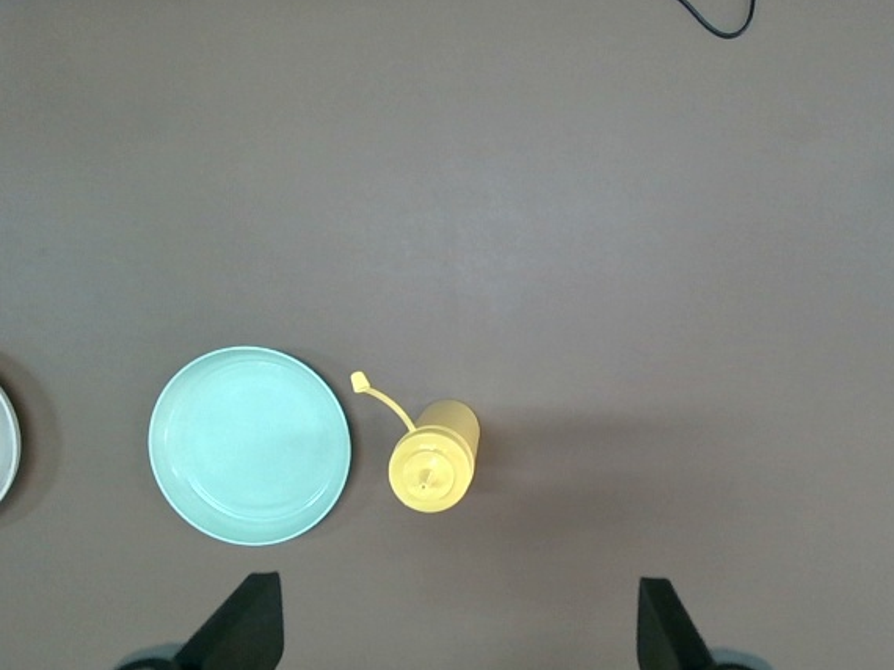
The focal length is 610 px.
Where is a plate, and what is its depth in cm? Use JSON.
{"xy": [248, 430], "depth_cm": 60.5}
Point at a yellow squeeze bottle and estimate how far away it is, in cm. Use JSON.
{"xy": [433, 455], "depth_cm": 44.5}
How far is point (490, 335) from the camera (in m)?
0.60
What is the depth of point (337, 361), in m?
0.61
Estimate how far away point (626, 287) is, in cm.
60.0
